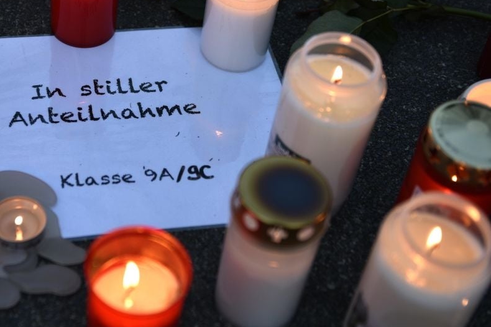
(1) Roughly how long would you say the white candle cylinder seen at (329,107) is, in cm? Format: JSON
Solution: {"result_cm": 12.7}
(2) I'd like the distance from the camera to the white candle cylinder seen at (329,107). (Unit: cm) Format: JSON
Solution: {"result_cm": 93.3}
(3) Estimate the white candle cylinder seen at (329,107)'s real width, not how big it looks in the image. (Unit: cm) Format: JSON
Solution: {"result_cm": 7.0}
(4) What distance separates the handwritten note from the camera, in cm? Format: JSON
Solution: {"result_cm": 105.9}
